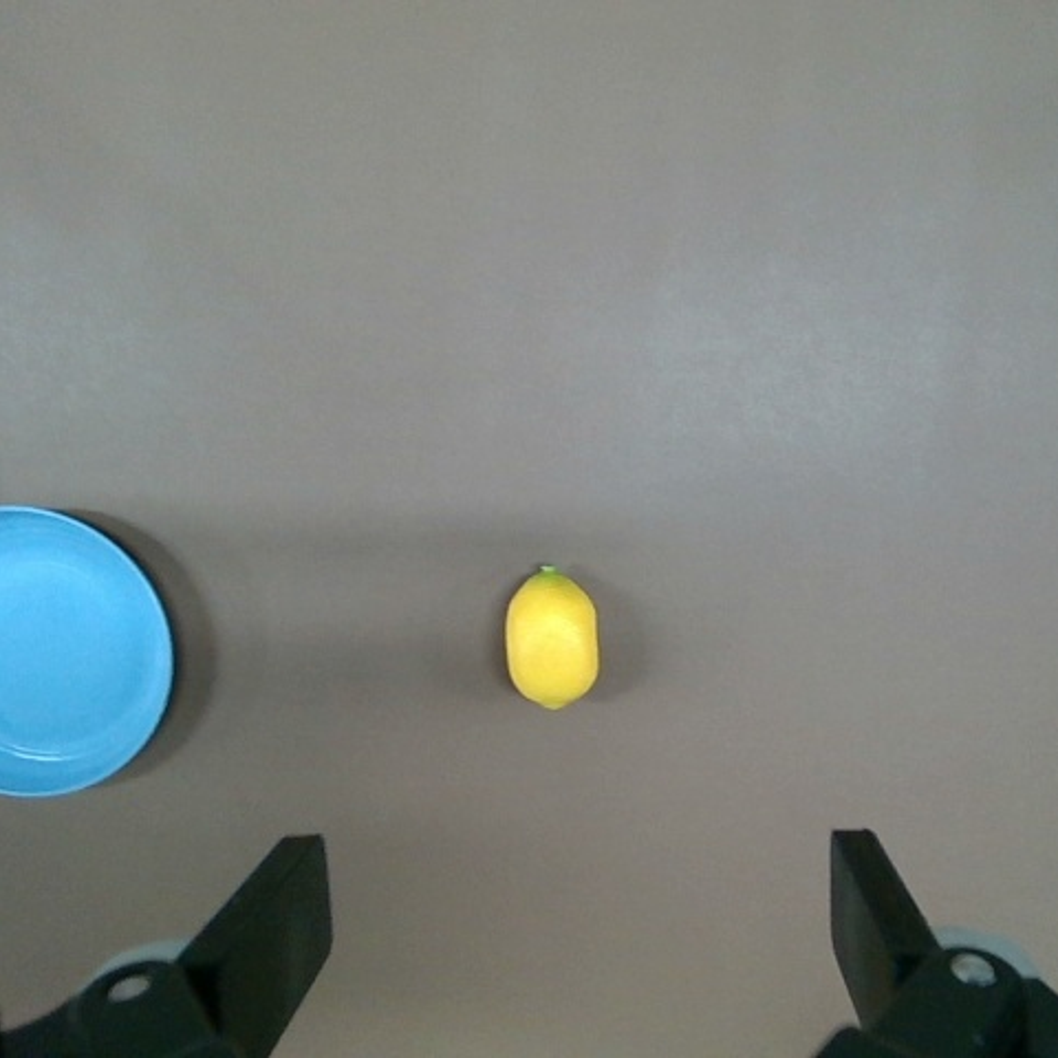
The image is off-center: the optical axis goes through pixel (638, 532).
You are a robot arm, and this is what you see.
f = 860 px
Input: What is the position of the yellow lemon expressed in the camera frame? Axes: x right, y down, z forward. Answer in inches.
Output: [-2.1, 2.1, 21.0]
